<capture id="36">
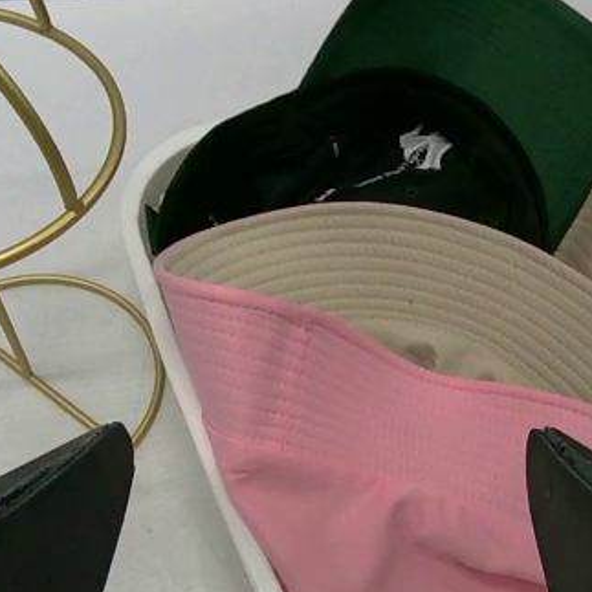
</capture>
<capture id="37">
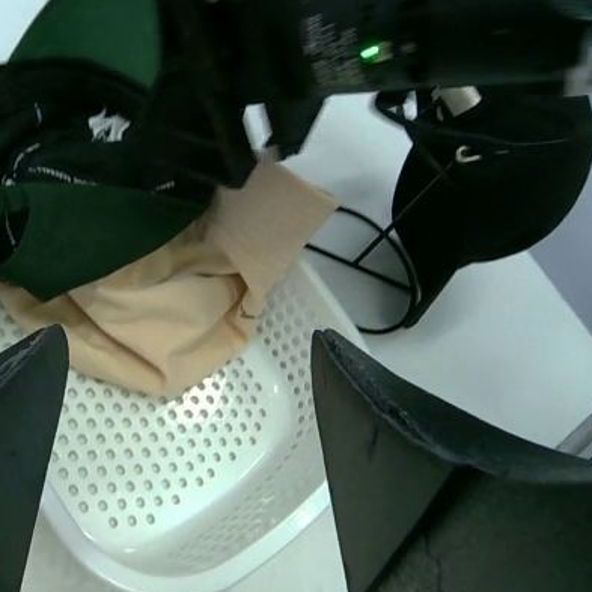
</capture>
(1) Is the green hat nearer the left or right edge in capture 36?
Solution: right
